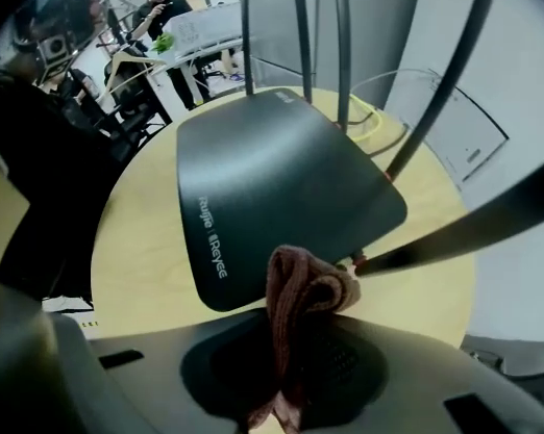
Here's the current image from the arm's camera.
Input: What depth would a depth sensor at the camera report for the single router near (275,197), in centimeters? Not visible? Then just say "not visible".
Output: 12.6 cm
